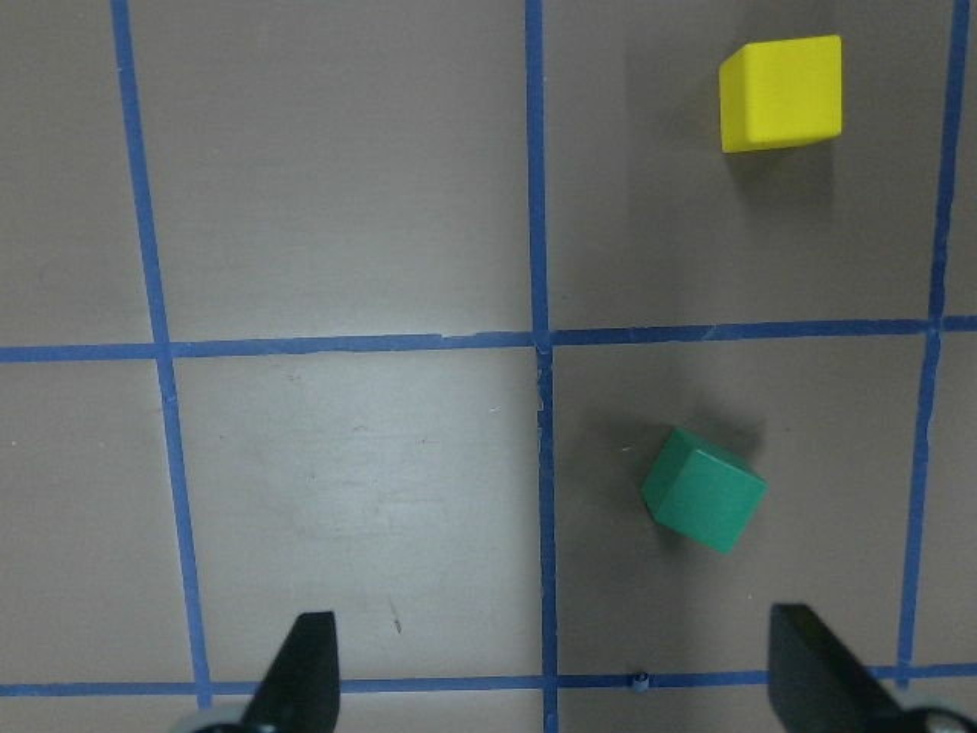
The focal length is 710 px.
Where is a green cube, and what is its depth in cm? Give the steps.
Pixel: (702, 489)
Edges: (651, 464), (750, 519)
Apparent size = √((750 - 651)² + (519 - 464)²) = 113 px
Physical size ≈ 6.6 cm
Depth = focal length × physical size / apparent size = 710 × 6.6 / 113 = 41.5 cm
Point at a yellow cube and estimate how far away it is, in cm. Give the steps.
Pixel: (783, 90)
Edges: (719, 100), (841, 88)
Apparent size = √((841 - 719)² + (100 - 88)²) = 123 px
Physical size ≈ 6.3 cm
Depth = focal length × physical size / apparent size = 710 × 6.3 / 123 = 36.4 cm
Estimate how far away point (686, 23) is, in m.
0.406
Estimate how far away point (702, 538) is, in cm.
41.3
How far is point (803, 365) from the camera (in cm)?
44.3
